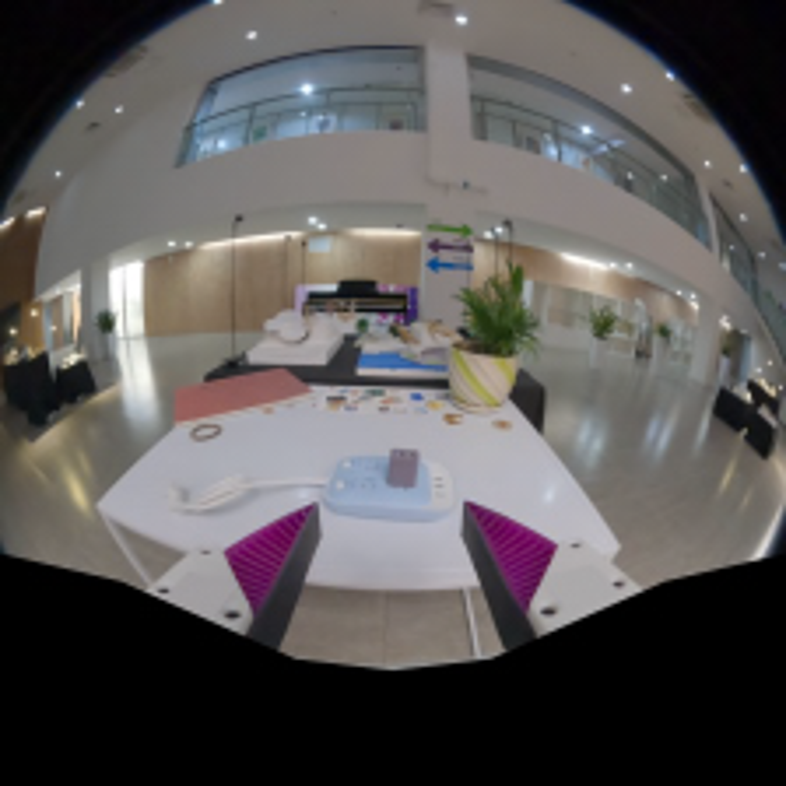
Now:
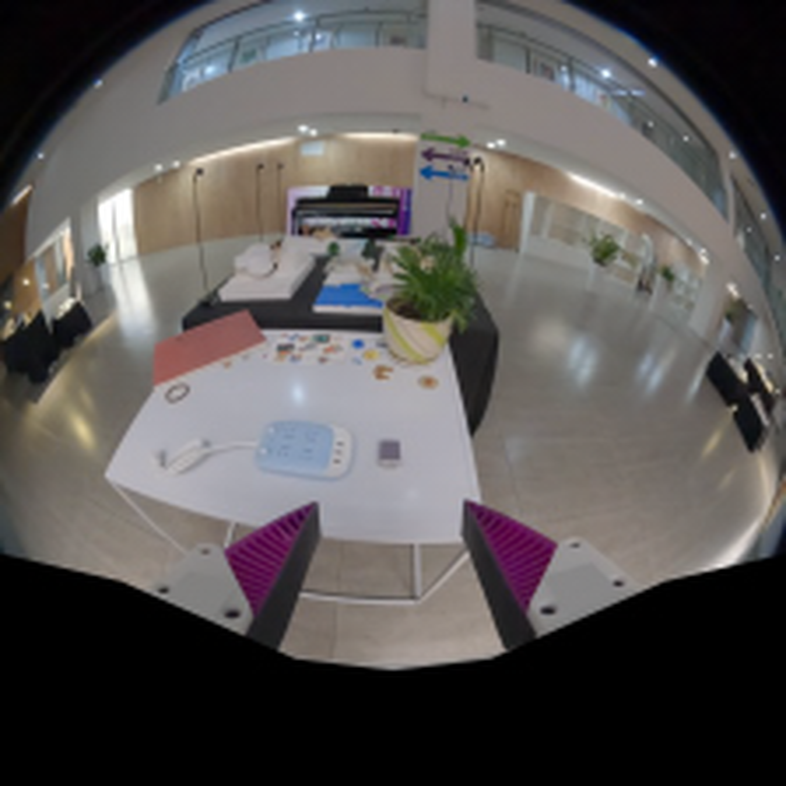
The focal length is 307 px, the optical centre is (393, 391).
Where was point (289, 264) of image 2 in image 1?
[321, 334]
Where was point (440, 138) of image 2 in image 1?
[445, 228]
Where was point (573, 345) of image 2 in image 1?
[584, 421]
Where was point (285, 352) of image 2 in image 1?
[338, 403]
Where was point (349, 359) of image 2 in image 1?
[412, 409]
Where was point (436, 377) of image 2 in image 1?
[509, 420]
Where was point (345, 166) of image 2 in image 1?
[351, 265]
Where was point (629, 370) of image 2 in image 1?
[645, 430]
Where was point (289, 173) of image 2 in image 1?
[297, 270]
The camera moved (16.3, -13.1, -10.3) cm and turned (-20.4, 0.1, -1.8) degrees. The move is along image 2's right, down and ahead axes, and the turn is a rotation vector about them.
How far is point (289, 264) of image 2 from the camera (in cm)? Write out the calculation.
In image 1: (321, 334)
Lens distortion: too large to triangulate
Estimated depth ≈ 125.2 cm
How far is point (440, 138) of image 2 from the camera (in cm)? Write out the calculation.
In image 1: (445, 228)
Lens distortion: too large to triangulate
Estimated depth ≈ 259.5 cm
